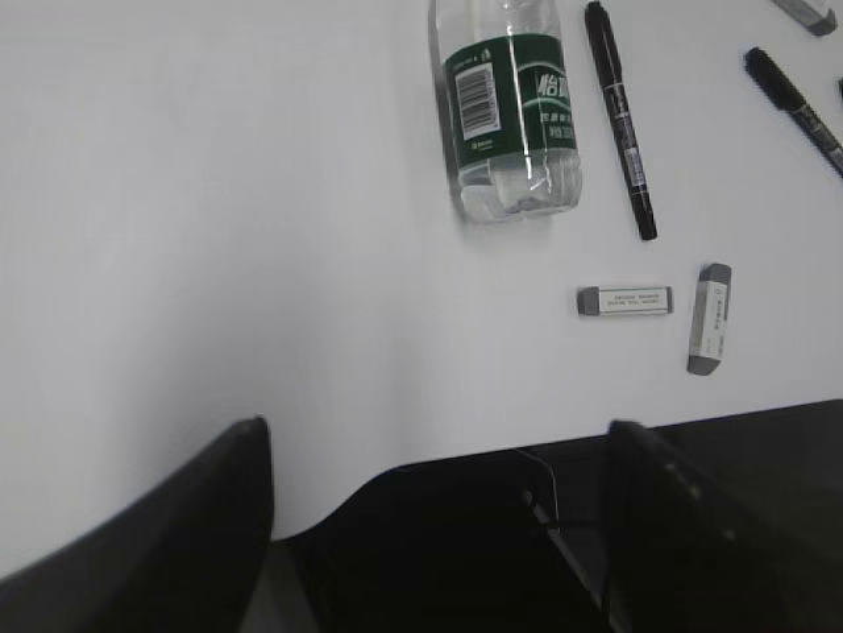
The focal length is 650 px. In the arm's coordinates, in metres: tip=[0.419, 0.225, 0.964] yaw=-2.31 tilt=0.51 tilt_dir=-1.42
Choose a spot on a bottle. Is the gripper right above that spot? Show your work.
Bottle: at (498, 45)
Where the gripper would land: (289, 377)
Gap right in the picture ≈ 0.084 m
Gap up in the picture ≈ 0.150 m
Picture right, in the arm's axes = (cos(yaw), sin(yaw)) = (cos(-2.31), sin(-2.31)) = (-0.674, -0.739)
Picture up, in the arm's axes = (-sin(yaw), cos(yaw)) = (0.739, -0.674)
Move = gap right · picture right + gap up · picture up = 0.084 · (-0.674, -0.739) + 0.150 · (0.739, -0.674) = (0.054, -0.163) m
Target = tip + move = (0.419, 0.225) + (0.054, -0.163) = (0.473, 0.062) m
Distance to move = √(0.054² + (-0.163)²) = 0.172 m
Lined up (within 0.02 m)? 0.172 ≥ 0.02, so no
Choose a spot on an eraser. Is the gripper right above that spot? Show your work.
Eraser: at (596, 302)
Where the gripper would land: (289, 377)
Gap right in the picture ≈ 0.164 m
Gap up in the picture ≈ 0.036 m
Picture right, in the arm's axes = (cos(yaw), sin(yaw)) = (cos(-2.31), sin(-2.31)) = (-0.674, -0.739)
Picture up, in the arm's axes = (-sin(yaw), cos(yaw)) = (0.739, -0.674)
Move = gap right · picture right + gap up · picture up = 0.164 · (-0.674, -0.739) + 0.036 · (0.739, -0.674) = (-0.084, -0.145) m
Target = tip + move = (0.419, 0.225) + (-0.084, -0.145) = (0.335, 0.080) m
Distance to move = √((-0.084)² + (-0.145)²) = 0.168 m
Lined up (within 0.02 m)? 0.168 ≥ 0.02, so no
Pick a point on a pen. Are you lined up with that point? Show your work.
Pen: at (598, 25)
Where the gripper would land: (289, 377)
Gap right in the picture ≈ 0.170 m
Gap up in the picture ≈ 0.191 m
Picture right, in the arm's axes = (cos(yaw), sin(yaw)) = (cos(-2.31), sin(-2.31)) = (-0.674, -0.739)
Picture up, in the arm's axes = (-sin(yaw), cos(yaw)) = (0.739, -0.674)
Move = gap right · picture right + gap up · picture up = 0.170 · (-0.674, -0.739) + 0.191 · (0.739, -0.674) = (0.027, -0.254) m
Target = tip + move = (0.419, 0.225) + (0.027, -0.254) = (0.446, -0.029) m
Distance to move = √(0.027² + (-0.254)²) = 0.255 m
Lined up (within 0.02 m)? 0.255 ≥ 0.02, so no
